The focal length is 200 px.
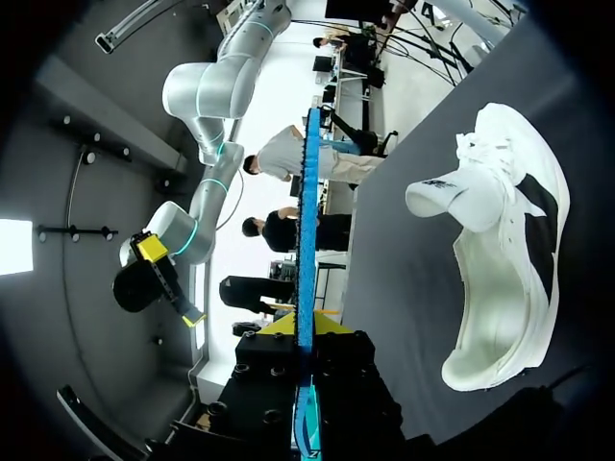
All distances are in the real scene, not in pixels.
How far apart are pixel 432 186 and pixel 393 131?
2.660 m

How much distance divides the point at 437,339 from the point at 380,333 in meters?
0.241

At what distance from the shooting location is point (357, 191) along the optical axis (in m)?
0.925

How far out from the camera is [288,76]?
326.7 cm

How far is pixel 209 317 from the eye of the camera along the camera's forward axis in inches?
126.40

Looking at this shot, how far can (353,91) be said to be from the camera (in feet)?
10.715

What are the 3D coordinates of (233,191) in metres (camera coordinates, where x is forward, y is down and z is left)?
(3.210, -0.739, 1.222)

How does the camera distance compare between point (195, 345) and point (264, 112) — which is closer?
point (195, 345)

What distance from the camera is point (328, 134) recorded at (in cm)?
287.9

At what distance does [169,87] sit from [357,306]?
846mm

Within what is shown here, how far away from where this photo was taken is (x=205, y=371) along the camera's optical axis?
2.826 m

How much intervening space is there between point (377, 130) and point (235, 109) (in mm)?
3249

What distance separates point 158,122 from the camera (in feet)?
6.930

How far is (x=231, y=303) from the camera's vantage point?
6.843 feet

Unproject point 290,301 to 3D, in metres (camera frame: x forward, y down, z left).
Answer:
(2.763, 0.927, 0.212)

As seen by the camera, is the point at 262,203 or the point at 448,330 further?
the point at 262,203

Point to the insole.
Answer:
(306, 221)

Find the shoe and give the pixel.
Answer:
[504,259]
